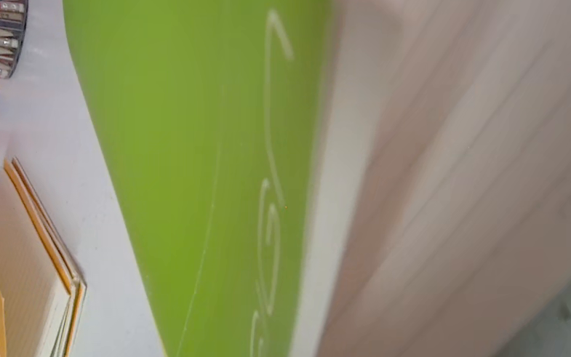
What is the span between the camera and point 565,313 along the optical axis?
0.297ft

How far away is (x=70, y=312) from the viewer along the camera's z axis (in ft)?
0.841

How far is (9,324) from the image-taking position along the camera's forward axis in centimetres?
29.0

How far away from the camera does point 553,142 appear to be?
3.61 inches

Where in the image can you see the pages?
(510, 174)

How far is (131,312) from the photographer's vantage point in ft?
0.707

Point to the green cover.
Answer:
(208, 61)
